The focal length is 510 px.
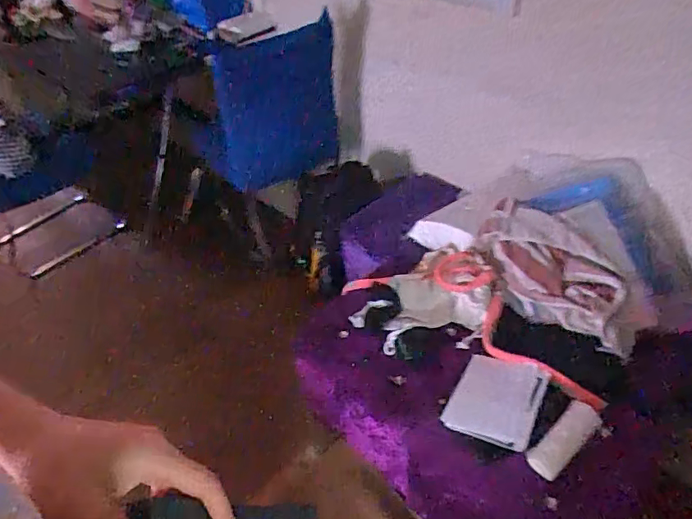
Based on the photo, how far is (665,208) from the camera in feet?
3.98

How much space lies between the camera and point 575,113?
135.6 centimetres

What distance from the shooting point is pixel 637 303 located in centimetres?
111.3

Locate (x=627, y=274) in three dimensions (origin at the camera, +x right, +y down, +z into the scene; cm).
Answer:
(62.6, 3.4, 114.4)

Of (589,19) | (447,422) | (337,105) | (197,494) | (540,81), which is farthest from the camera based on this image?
(337,105)

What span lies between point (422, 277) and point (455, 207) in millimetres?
261

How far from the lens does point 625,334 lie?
3.626 ft

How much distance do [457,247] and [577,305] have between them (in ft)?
1.02

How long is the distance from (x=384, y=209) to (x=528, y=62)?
580 mm

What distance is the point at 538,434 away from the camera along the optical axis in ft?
3.37

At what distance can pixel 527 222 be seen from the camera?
1.23 meters

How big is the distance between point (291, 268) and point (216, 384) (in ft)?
1.83

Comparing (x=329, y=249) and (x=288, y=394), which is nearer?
(x=288, y=394)

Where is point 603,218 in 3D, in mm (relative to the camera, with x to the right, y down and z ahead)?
(585, -92, 1168)

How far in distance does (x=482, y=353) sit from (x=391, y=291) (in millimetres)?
263

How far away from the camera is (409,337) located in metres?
1.24

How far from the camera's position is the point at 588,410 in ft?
3.42

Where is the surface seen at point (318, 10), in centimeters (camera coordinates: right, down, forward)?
(-8.2, -73.6, 152.0)

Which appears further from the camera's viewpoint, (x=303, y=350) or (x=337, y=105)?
(x=337, y=105)

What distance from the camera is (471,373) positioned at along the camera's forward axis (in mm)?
1125

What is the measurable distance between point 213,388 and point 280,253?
57.1 centimetres

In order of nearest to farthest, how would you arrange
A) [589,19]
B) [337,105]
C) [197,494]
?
[197,494] → [589,19] → [337,105]

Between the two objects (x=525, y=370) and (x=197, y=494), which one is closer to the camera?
(x=197, y=494)
